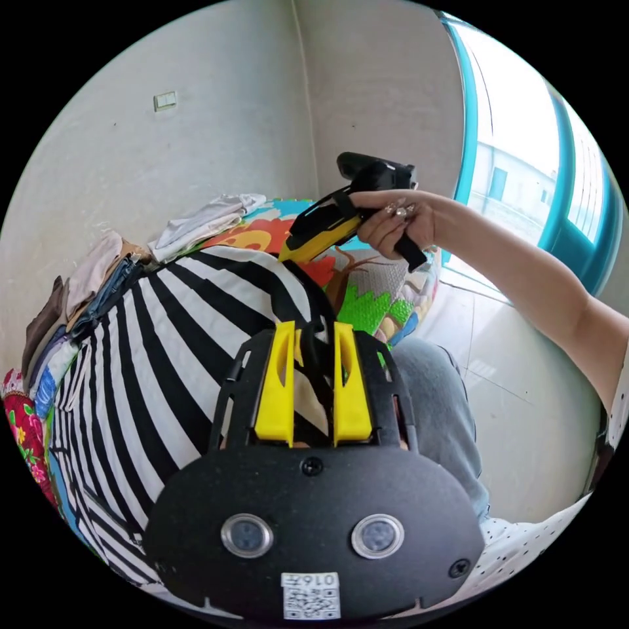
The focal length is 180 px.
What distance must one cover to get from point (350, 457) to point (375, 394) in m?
0.032

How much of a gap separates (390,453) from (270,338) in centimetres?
8.1

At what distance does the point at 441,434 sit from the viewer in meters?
0.186

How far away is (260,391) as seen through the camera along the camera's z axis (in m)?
0.074

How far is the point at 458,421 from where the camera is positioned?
0.631ft

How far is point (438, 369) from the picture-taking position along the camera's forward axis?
0.769 ft

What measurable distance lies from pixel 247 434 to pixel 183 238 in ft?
2.400

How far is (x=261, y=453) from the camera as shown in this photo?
48mm

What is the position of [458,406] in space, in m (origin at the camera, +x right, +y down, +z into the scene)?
(0.209, 0.126, 0.205)

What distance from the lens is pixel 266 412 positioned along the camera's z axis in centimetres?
6.7

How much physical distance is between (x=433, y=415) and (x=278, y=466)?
0.245 meters

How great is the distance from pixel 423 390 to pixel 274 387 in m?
0.230

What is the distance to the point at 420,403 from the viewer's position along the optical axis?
0.211 meters

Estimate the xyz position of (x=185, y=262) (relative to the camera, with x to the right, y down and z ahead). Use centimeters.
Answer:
(-38.7, -17.2, 45.1)

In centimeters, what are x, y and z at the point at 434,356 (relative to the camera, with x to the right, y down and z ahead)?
(18.4, 5.6, 24.9)

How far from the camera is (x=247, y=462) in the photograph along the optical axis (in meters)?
0.045

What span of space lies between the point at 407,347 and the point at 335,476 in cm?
26.3

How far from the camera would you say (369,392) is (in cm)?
7.4
